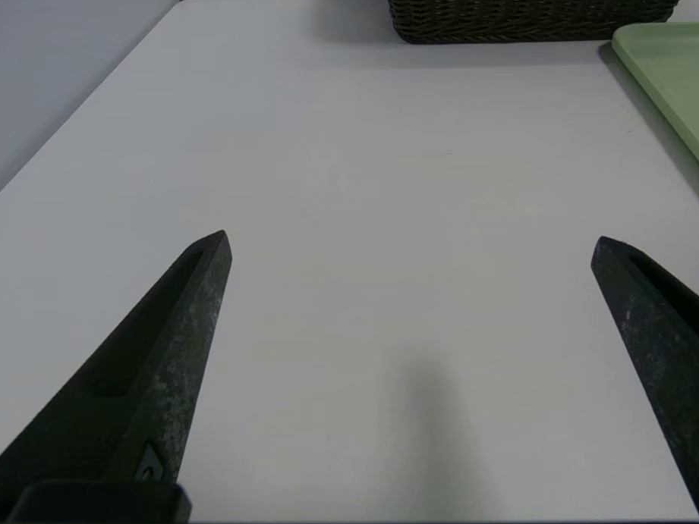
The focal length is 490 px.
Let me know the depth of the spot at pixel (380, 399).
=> about 7.5 in
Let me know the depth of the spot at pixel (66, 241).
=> about 10.8 in
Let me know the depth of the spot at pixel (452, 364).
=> about 7.8 in
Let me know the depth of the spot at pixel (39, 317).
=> about 9.3 in
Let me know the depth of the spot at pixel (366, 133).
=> about 13.0 in
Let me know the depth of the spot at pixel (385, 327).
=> about 8.4 in
